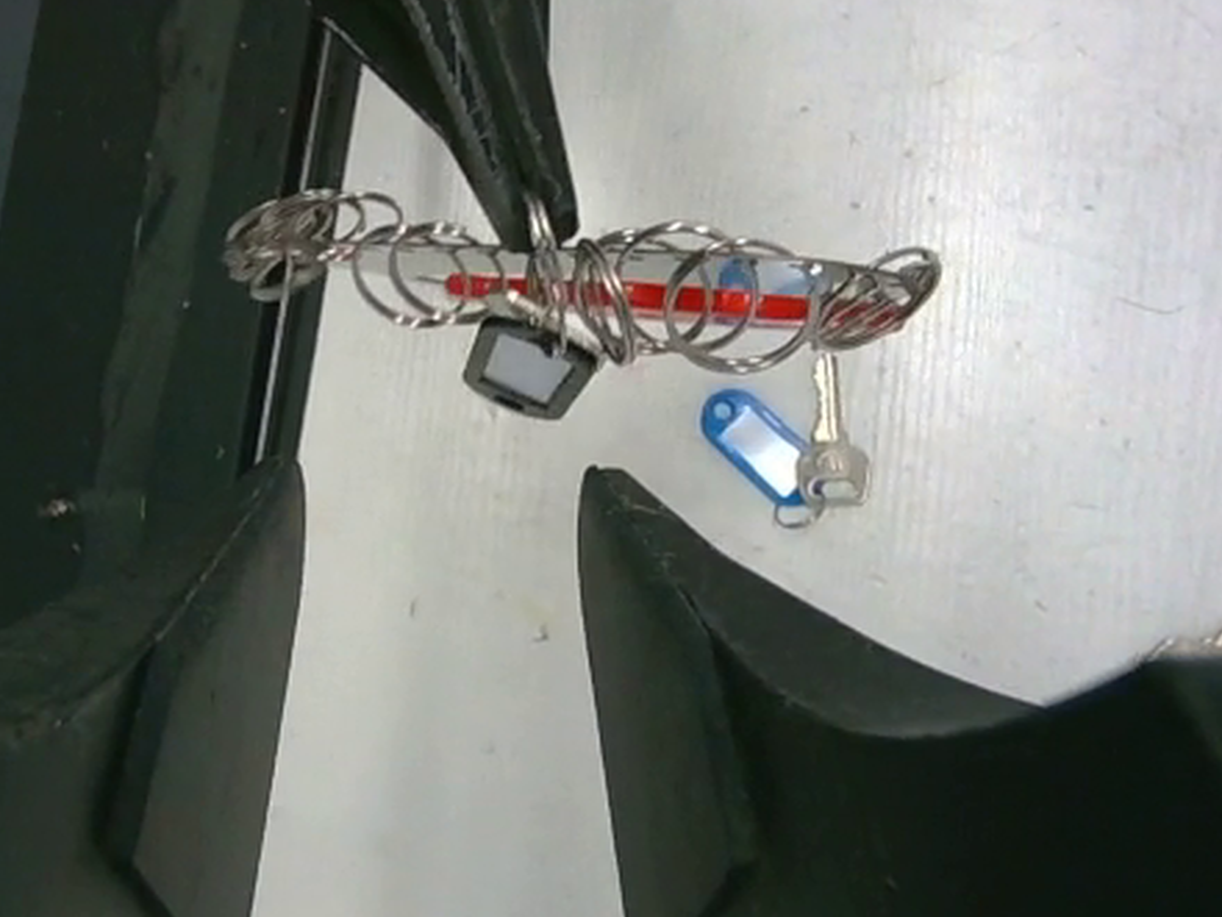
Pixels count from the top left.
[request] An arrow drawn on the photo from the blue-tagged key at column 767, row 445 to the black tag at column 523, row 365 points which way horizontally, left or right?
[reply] left
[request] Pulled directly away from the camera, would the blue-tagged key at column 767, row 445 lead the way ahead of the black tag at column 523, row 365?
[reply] yes
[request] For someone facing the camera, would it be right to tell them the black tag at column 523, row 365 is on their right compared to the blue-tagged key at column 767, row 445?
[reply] yes
